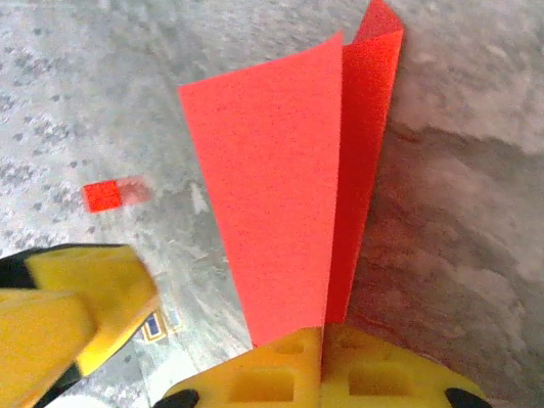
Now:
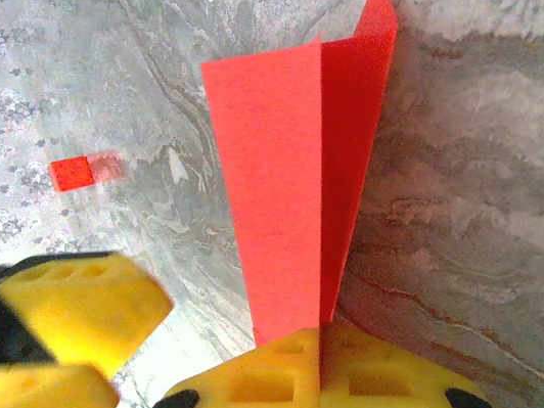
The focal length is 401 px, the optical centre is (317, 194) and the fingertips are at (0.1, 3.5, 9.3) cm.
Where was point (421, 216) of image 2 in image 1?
[393, 261]
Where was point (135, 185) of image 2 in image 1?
[159, 212]
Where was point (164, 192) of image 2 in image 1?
[185, 221]
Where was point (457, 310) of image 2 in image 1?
[422, 341]
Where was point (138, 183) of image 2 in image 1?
[162, 210]
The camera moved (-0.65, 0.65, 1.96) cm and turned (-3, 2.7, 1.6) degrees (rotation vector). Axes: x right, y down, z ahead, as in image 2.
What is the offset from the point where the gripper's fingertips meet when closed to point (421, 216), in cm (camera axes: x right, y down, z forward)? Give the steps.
Same point in image 1: (393, 261)
Lens distortion: small
Corrected for the turn = (393, 261) rotated by (3, -2.7, -1.6) degrees = (375, 237)
Parallax in x = 375 - 421 = -46 px
Pixels from centre = 375 - 317 = 58 px
Depth = (focal length · move right - pixels from centre · move ahead) / parallax = (401 · (-0.65) - 58 · 1.96) / (-46) = (-260.65 - 113.68) / (-46) = -374.33 / (-46) = 8.1 cm
Right of the camera = (x - centre x) · depth / focal length = (421 - 317) · 8.1 / 401 = 2.1 cm
Down from the camera = (y - centre y) · depth / focal length = (216 - 194) · 8.1 / 401 = 0.4 cm
From the fingertips = (right, down, depth) - fingertips = (2.1, 0.4, 8.1) - (0.1, 3.5, 9.3) = (2.0, -3.1, -1.2) cm
Would the fingertips close on that exact spot? no
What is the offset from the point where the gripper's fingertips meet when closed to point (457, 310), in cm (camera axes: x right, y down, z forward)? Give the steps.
Same point in image 1: (422, 341)
Lens distortion: small
Corrected for the turn = (422, 341) rotated by (3, -2.7, -1.6) degrees = (404, 313)
Parallax in x = 404 - 457 = -53 px
Pixels from centre = 404 - 317 = 87 px
Depth = (focal length · move right - pixels from centre · move ahead) / parallax = (401 · (-0.65) - 87 · 1.96) / (-53) = (-260.65 - 170.52) / (-53) = -431.17 / (-53) = 8.1 cm
Right of the camera = (x - centre x) · depth / focal length = (457 - 317) · 8.1 / 401 = 2.8 cm
Down from the camera = (y - centre y) · depth / focal length = (310 - 194) · 8.1 / 401 = 2.3 cm
From the fingertips = (right, down, depth) - fingertips = (2.8, 2.3, 8.1) - (0.1, 3.5, 9.3) = (2.7, -1.2, -1.2) cm
Would the fingertips close on that exact spot? maybe
